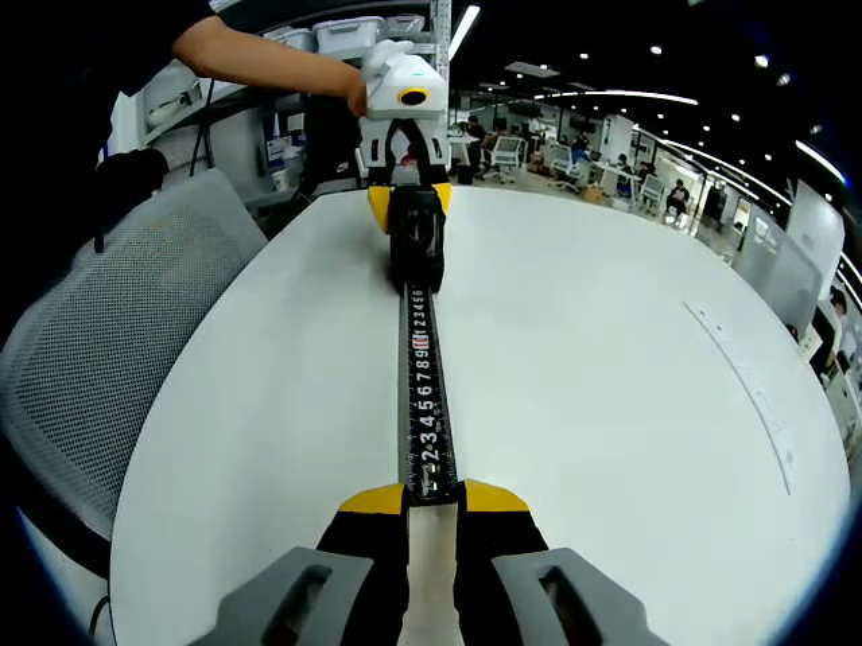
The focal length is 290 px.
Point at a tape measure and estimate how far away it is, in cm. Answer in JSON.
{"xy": [433, 474], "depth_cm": 12.0}
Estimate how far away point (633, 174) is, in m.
3.276
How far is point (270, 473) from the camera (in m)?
0.126
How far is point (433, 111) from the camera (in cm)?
20.5
